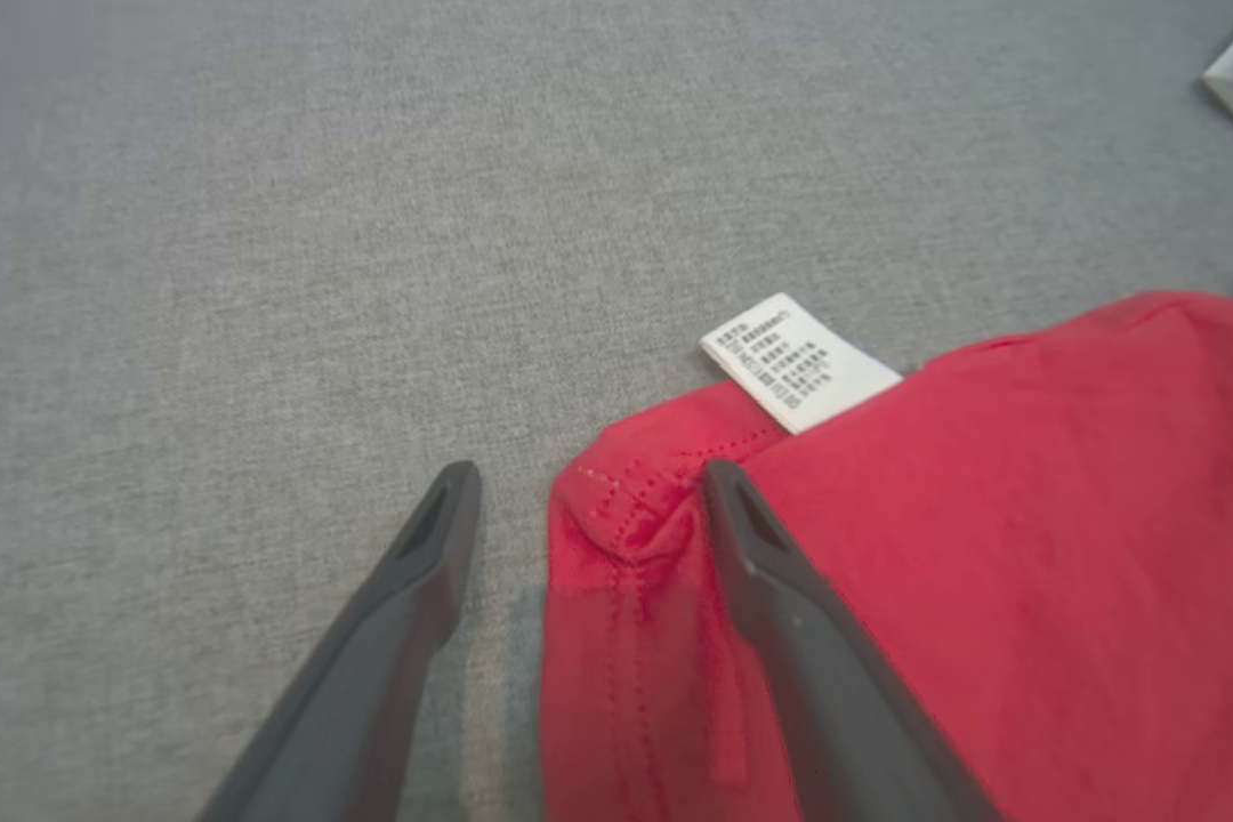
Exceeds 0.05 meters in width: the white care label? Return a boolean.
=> False
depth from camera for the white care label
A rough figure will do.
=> 0.11 meters
